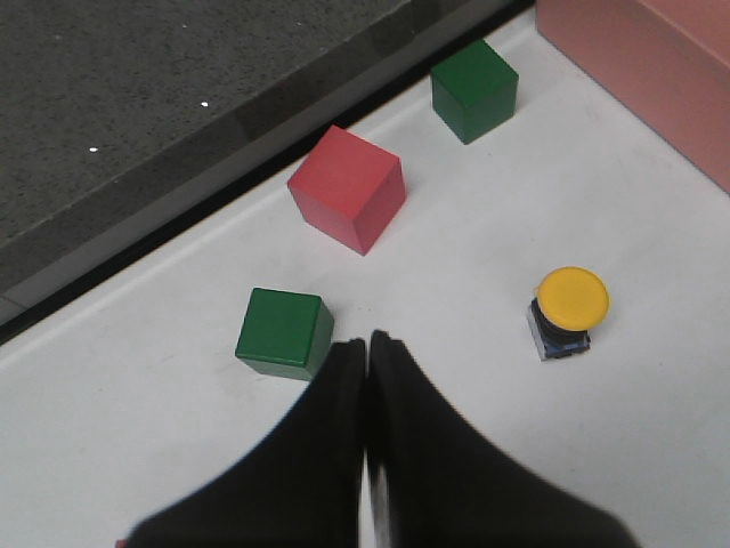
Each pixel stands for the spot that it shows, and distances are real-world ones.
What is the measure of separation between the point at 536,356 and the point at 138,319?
11.52 inches

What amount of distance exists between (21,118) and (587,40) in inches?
16.77

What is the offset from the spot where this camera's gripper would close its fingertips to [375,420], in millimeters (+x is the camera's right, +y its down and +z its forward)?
(2, -2, -12)

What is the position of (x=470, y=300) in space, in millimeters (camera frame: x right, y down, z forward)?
(74, 35, 398)

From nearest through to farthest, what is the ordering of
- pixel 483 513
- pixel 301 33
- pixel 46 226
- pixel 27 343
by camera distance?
1. pixel 483 513
2. pixel 46 226
3. pixel 301 33
4. pixel 27 343

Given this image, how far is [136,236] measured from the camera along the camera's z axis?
444 mm

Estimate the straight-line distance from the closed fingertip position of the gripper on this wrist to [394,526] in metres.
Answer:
0.055

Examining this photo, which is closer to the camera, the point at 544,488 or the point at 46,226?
the point at 544,488

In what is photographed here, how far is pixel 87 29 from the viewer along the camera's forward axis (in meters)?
0.430

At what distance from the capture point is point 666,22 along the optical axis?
0.365m

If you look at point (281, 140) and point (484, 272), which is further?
point (281, 140)

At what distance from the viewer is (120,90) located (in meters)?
0.400

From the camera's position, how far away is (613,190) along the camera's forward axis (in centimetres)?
41.3

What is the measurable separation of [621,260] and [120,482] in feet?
1.223

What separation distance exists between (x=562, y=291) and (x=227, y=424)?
238 mm

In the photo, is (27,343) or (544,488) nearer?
(544,488)

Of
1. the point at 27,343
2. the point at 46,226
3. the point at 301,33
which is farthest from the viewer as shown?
the point at 27,343

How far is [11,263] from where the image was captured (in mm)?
375

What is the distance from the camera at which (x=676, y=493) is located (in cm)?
32.9

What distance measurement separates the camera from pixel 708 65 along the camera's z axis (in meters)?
0.355

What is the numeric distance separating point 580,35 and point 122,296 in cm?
41.3

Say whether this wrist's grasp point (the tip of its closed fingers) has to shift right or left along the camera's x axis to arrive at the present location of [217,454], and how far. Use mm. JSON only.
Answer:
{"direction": "left", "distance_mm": 99}

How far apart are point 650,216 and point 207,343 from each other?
331 mm

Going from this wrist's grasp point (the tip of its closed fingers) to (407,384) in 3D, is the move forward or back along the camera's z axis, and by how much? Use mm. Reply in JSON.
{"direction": "back", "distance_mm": 25}

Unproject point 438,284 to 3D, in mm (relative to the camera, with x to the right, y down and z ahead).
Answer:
(53, 24, 407)

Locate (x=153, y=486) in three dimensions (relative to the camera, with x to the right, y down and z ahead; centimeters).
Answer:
(-14.1, 15.7, 37.8)

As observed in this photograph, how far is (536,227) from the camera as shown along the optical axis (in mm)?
412
